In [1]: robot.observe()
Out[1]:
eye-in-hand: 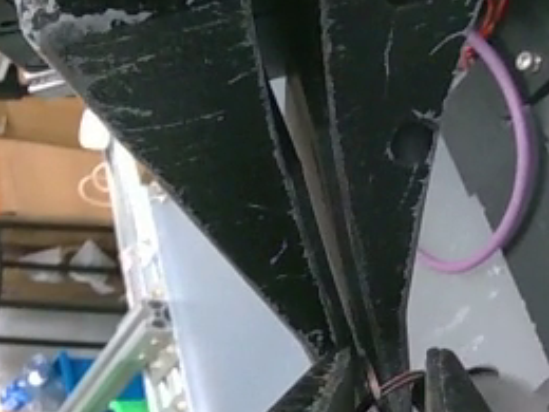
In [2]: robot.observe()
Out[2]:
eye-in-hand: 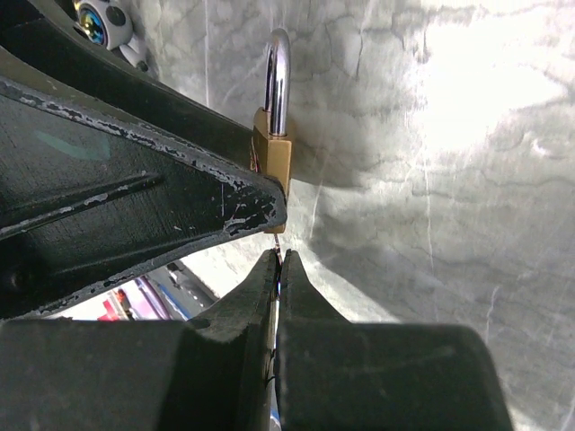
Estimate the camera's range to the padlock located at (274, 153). Approx. 101 mm.
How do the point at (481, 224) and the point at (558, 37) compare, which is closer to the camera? The point at (558, 37).
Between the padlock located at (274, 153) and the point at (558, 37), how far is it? Approx. 67 mm.
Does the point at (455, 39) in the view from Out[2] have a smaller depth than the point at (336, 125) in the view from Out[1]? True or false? True.
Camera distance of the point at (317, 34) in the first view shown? Approx. 98 mm.
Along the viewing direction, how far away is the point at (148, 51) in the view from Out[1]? Approx. 90 mm.
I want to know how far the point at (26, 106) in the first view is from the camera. Approx. 2395 mm.
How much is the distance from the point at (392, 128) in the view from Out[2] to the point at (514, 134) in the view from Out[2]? Approx. 31 mm.
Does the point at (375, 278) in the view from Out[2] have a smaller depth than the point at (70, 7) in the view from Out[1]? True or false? False.
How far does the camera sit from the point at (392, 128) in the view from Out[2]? Approx. 97 mm.
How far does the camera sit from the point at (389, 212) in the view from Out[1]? Approx. 129 mm.
